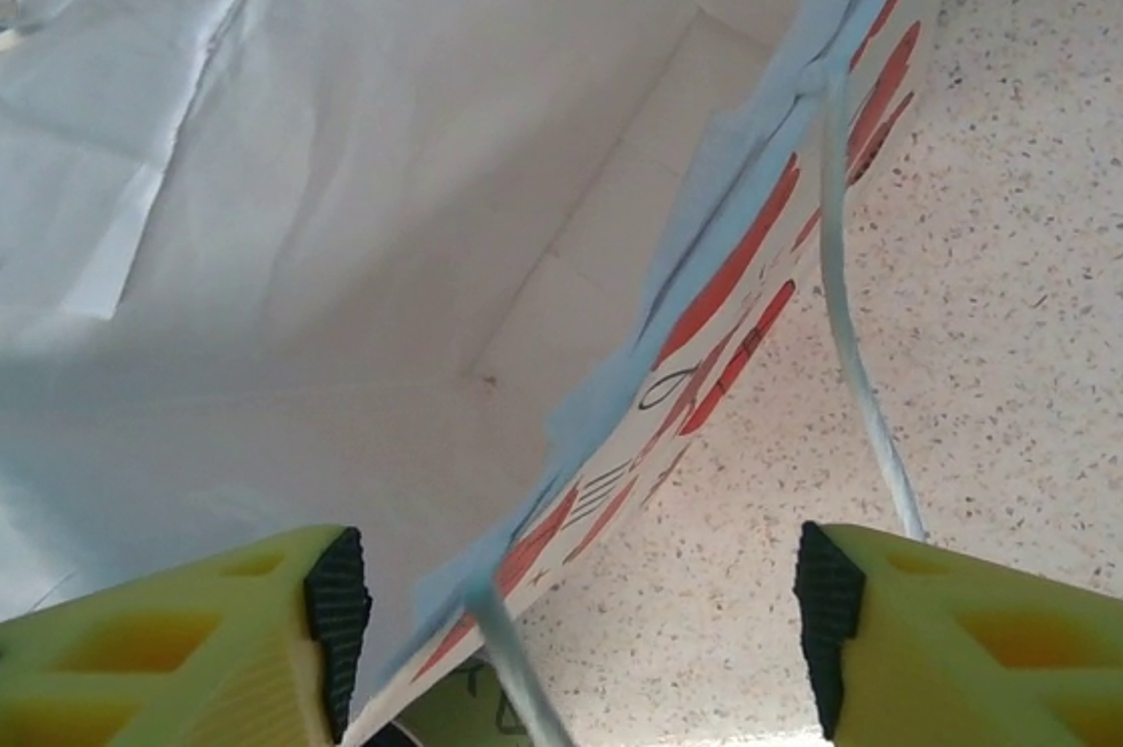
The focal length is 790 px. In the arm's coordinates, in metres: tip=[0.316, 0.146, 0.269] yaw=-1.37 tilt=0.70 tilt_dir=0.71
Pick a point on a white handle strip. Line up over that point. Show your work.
White handle strip: at (850, 350)
Going straight down, the gripper lands at: (808, 431)
Gap right in the image ≈ 0.019 m
Gap up in the image ≈ 0.033 m
Image right, in the arm's axes = (cos(yaw), sin(yaw)) = (cos(-1.37), sin(-1.37)) = (0.199, -0.980)
Image up, in the arm's axes = (-sin(yaw), cos(yaw)) = (0.980, 0.199)
Move = gap right · image right + gap up · image up = 0.019 · (0.199, -0.980) + 0.033 · (0.980, 0.199) = (0.036, -0.012) m
Goal = tip + move = (0.316, 0.146) + (0.036, -0.012) = (0.352, 0.134) m
Length of the move = √(0.036² + (-0.012)²) = 0.038 m
Already lined up (within 0.02 m)? 0.038 ≥ 0.02, so no
